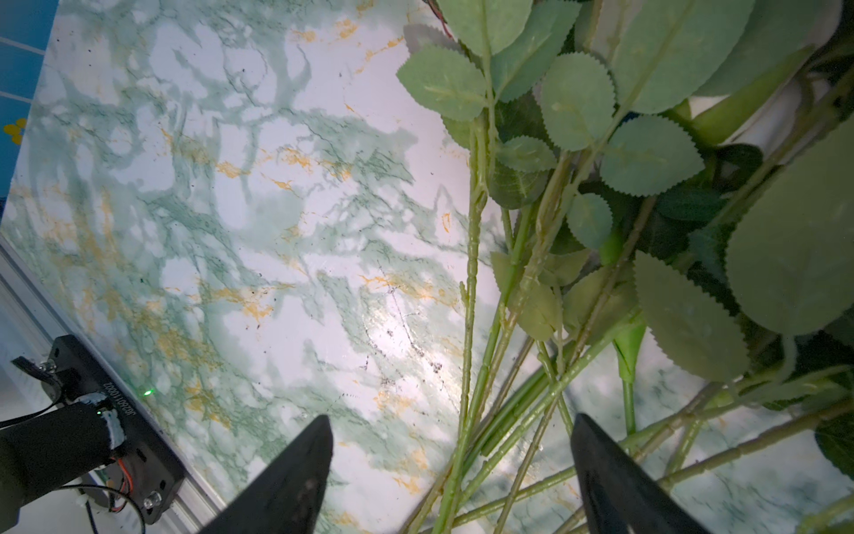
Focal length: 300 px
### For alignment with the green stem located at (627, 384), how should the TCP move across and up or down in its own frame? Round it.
0.10 meters to the right / 0.05 meters down.

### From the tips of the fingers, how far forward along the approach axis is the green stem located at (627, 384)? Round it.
0.06 meters.

